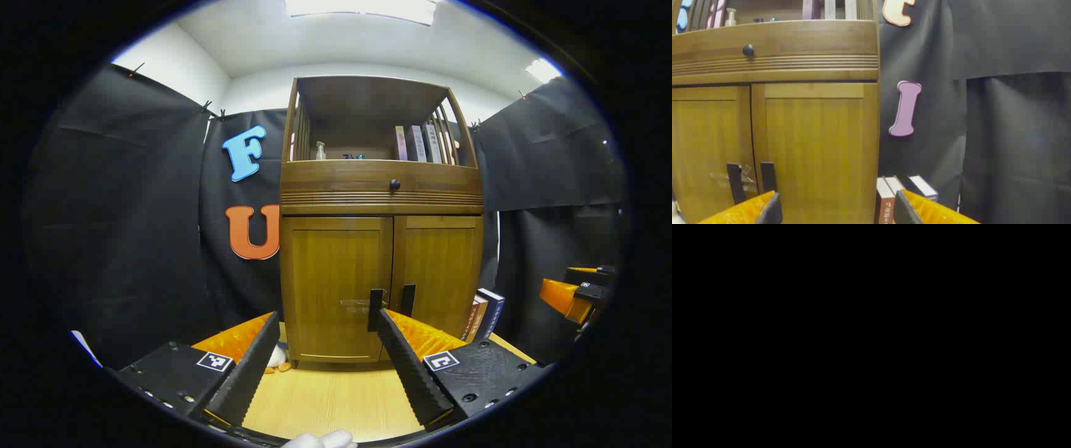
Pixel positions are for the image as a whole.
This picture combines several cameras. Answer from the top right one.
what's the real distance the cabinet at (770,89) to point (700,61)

Straight line: 202 millimetres.

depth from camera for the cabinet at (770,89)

Around 435 millimetres.

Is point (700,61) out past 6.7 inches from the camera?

yes

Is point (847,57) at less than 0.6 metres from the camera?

yes

